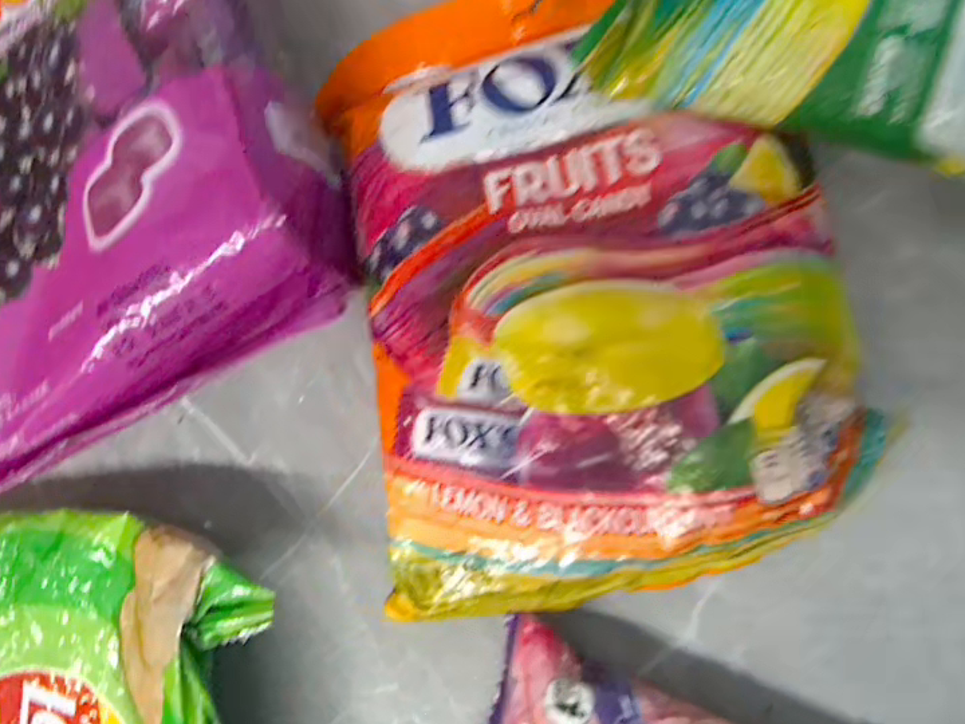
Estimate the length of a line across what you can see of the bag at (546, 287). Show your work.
True size ≈ 11.6 cm
Edges: (373, 337), (823, 210)
Size in the image = √((823 − 373)² + (337 − 210)²) = 468 px
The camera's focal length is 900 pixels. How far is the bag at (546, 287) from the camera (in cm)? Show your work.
Depth = focal length × true size / size in the image = 900 × 11.6 / 468 = 22.3 cm
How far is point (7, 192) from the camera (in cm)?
27.2
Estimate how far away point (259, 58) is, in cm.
24.6
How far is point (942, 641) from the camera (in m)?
0.215
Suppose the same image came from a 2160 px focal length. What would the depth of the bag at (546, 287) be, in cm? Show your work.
Depth = focal length × true size / size in the image = 2160 × 11.6 / 468 = 53.5 cm
